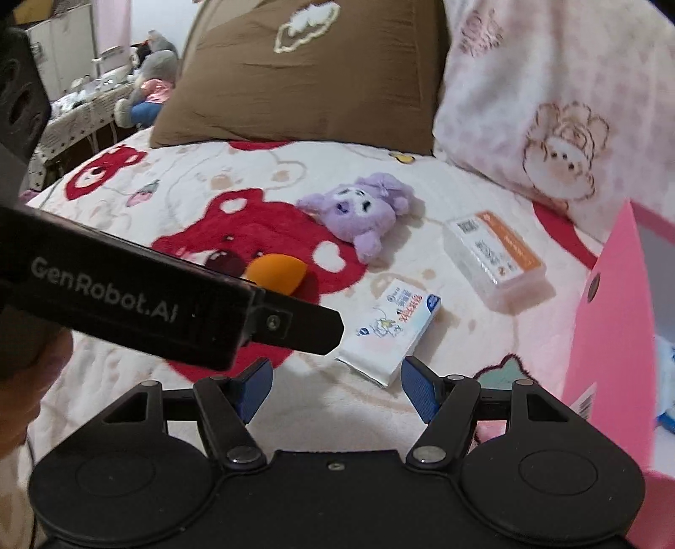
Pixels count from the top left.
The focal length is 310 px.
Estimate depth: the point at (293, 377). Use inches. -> 8.4in
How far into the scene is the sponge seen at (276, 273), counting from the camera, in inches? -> 9.7in
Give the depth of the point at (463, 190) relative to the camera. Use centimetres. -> 34.0cm
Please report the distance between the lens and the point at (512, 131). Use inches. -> 11.4in
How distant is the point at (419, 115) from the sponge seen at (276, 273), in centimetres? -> 30.6cm
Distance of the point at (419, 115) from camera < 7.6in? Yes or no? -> No
